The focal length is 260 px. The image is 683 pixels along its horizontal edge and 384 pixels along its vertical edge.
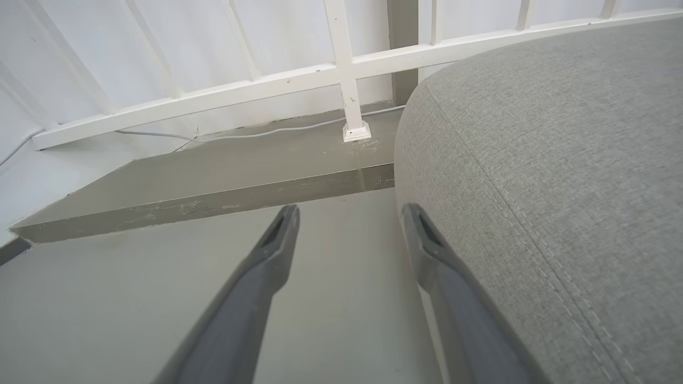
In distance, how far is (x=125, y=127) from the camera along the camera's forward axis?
64.7 cm

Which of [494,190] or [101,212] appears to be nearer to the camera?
[494,190]

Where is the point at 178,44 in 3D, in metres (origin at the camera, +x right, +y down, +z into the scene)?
(-0.479, -0.437, 0.750)

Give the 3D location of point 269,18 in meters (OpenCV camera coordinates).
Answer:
(-0.201, -0.489, 0.721)

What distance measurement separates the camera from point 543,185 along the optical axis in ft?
0.471

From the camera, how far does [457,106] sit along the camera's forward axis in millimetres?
231

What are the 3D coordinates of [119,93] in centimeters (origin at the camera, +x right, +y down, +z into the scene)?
(-68.1, -30.3, 77.6)

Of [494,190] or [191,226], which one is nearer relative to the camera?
[494,190]

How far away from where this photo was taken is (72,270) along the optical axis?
629mm

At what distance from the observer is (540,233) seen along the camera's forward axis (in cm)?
13.1

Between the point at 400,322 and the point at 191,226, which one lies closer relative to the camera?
the point at 400,322

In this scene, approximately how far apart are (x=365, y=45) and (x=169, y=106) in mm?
563

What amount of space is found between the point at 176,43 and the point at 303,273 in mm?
764

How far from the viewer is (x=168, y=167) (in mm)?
774

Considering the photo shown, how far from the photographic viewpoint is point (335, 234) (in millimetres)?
557

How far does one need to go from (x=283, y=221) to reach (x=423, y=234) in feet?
0.166

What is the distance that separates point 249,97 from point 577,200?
0.625m

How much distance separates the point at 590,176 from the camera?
132 mm

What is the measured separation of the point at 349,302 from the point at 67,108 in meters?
0.902

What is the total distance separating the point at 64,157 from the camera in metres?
0.724

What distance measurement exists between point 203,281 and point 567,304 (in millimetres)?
586

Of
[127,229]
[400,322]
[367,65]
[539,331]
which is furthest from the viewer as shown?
[127,229]

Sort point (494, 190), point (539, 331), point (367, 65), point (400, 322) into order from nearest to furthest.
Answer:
1. point (539, 331)
2. point (494, 190)
3. point (400, 322)
4. point (367, 65)
